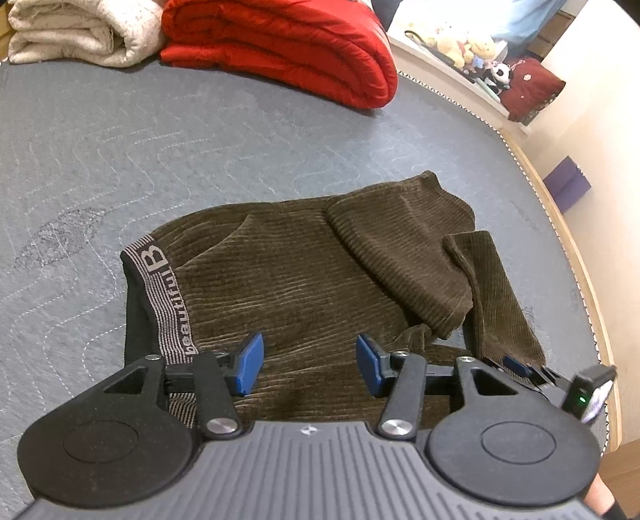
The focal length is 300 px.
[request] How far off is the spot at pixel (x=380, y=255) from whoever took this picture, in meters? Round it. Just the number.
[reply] 0.40
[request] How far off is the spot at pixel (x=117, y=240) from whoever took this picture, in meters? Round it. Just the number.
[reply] 0.30
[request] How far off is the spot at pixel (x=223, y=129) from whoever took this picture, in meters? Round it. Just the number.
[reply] 0.46
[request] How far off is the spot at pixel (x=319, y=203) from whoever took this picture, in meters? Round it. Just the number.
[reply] 0.42
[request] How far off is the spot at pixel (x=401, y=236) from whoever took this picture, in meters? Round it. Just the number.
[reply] 0.44
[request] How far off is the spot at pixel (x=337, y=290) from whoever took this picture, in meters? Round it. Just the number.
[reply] 0.36
